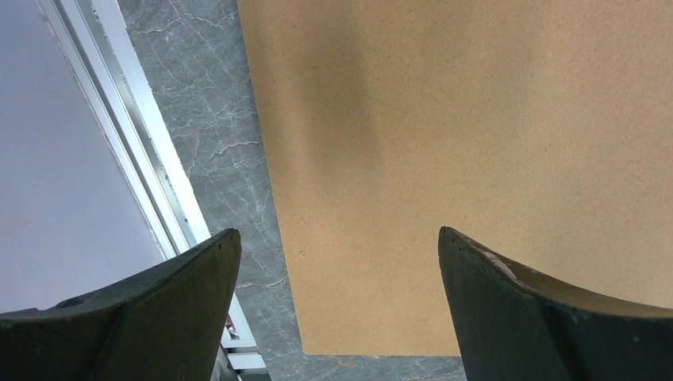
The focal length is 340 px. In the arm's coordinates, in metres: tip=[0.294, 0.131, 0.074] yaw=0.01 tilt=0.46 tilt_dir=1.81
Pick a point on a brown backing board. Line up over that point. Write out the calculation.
Brown backing board: pixel (466, 114)
Where the gripper would land: (350, 178)
Gap right in the picture ≈ 0.062 m
Gap up in the picture ≈ 0.039 m
Picture right, in the arm's axes = (cos(yaw), sin(yaw)) = (cos(0.01), sin(0.01)) = (1.000, 0.010)
Picture up, in the arm's axes = (-sin(yaw), cos(yaw)) = (-0.010, 1.000)
Move = gap right × picture right + gap up × picture up = 0.062 × (1.000, 0.010) + 0.039 × (-0.010, 1.000) = (0.062, 0.040) m
Target = tip + move = (0.294, 0.131) + (0.062, 0.040) = (0.356, 0.171) m
Distance to move = √(0.062² + 0.040²) = 0.074 m
Lined up to begin with (within 0.02 m)? 0.074 ≥ 0.02, so no
